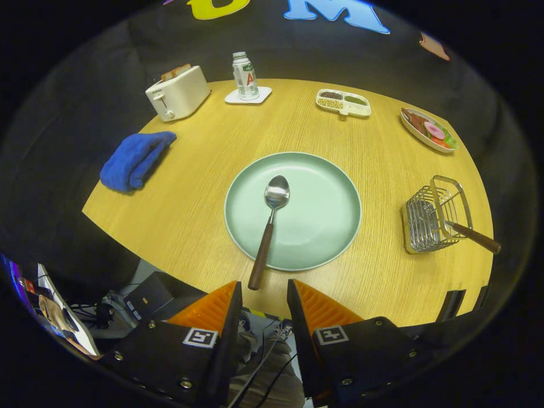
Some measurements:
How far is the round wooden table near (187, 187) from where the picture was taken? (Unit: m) 0.337 m
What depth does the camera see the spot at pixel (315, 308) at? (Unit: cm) 9.4 cm
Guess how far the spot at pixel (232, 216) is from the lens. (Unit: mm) 279 mm
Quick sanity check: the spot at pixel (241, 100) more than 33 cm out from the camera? yes
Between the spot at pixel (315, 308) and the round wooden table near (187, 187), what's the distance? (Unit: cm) 32.9 cm
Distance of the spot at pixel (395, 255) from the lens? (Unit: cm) 23.1 cm
